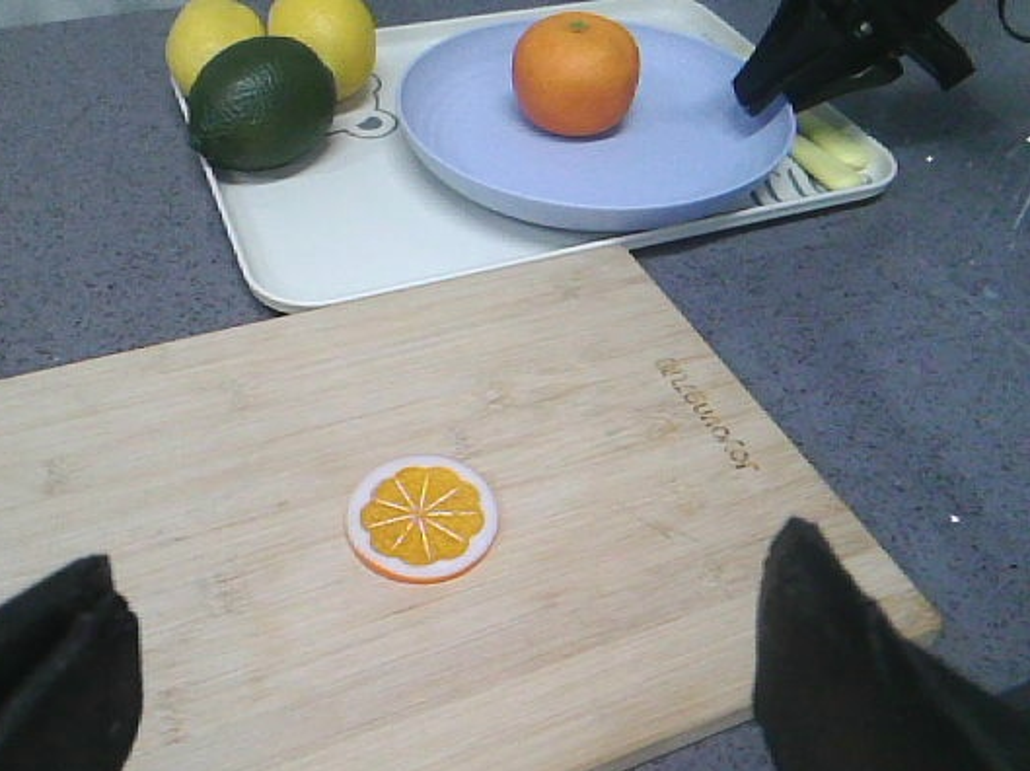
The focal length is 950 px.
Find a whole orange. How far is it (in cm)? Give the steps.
Location: (577, 59)
Edge pixels: (513, 73), (637, 73)
Span in pixels = 637 - 513 = 124 px
True span ≈ 7.0 cm
Depth = focal length × true span / span in pixels = 950 × 7.0 / 124 = 53.6 cm
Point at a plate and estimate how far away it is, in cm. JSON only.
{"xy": [686, 156], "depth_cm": 56.2}
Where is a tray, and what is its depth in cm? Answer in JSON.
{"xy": [357, 222], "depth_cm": 50.7}
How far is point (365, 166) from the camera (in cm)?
54.5
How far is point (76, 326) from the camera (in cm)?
44.4
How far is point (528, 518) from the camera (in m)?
0.360
